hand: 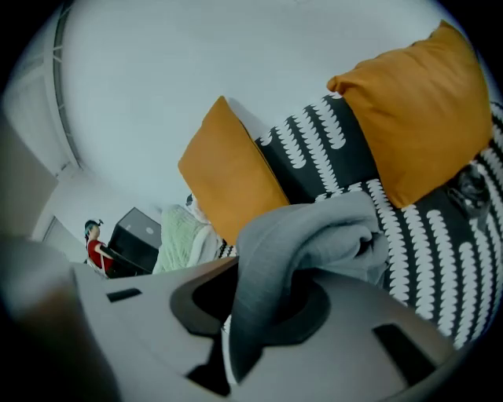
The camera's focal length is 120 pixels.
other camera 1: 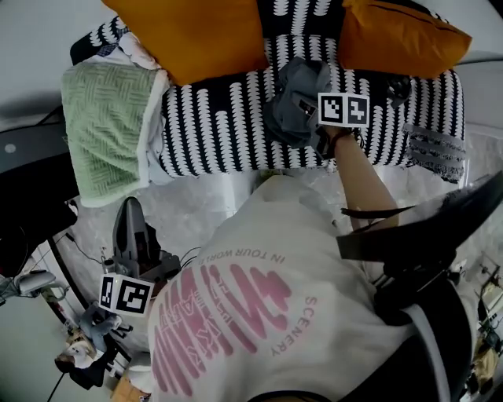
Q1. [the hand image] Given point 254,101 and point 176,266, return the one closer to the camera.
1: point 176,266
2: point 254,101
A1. 2

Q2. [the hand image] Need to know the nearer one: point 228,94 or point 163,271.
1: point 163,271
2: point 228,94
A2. 2

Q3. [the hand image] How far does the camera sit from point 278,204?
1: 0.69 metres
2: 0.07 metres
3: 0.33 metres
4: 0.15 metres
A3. 3

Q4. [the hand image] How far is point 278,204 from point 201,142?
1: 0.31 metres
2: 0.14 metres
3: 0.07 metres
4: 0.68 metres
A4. 1

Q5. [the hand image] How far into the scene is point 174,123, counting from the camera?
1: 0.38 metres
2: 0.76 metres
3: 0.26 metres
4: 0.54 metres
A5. 1

